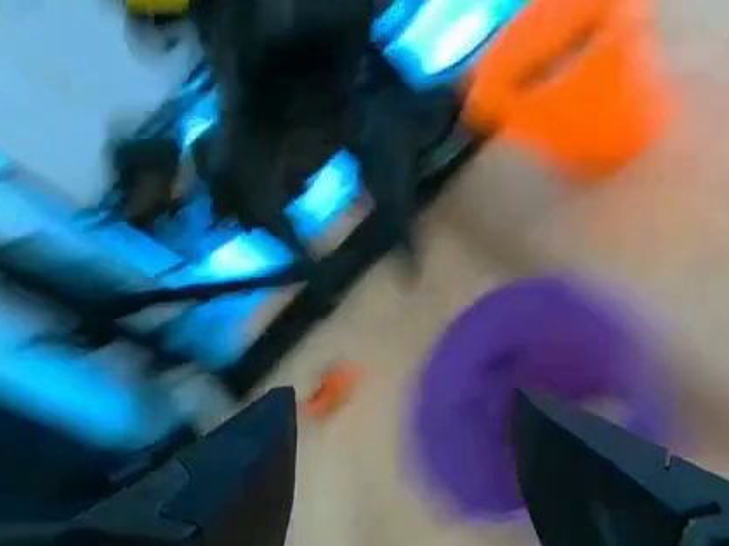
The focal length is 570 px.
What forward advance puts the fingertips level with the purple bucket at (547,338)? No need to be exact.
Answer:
23 centimeters
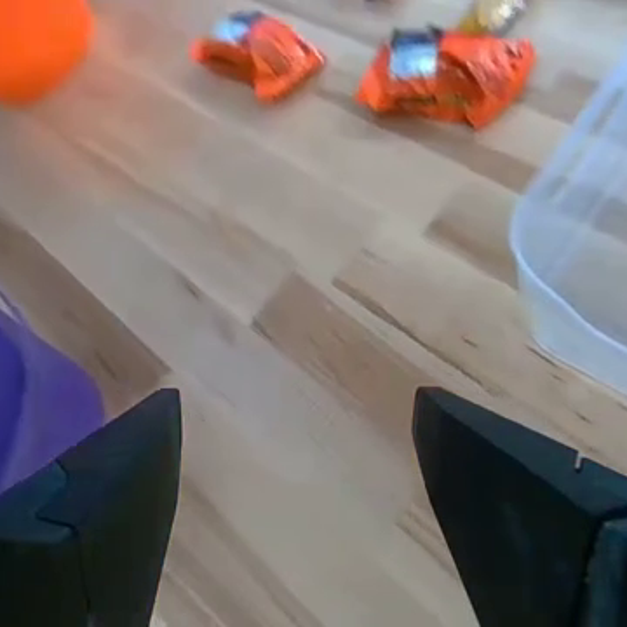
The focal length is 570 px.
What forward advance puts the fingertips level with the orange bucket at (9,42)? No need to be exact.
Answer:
33 centimeters
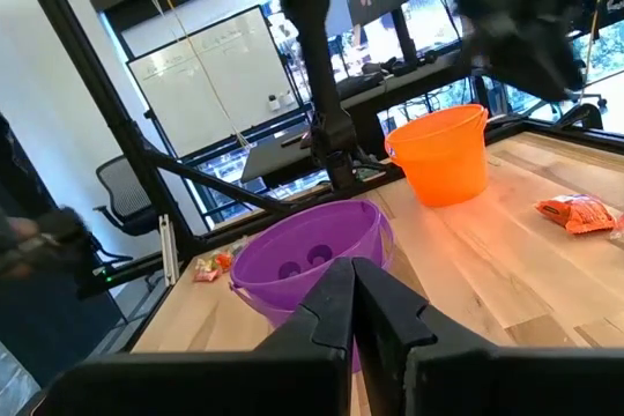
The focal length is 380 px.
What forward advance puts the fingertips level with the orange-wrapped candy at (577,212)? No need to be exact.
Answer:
27 centimeters
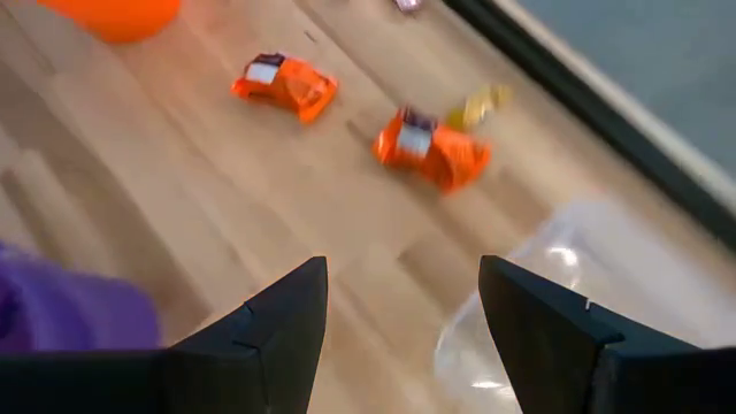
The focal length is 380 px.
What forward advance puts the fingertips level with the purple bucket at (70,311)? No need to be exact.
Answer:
8 centimeters
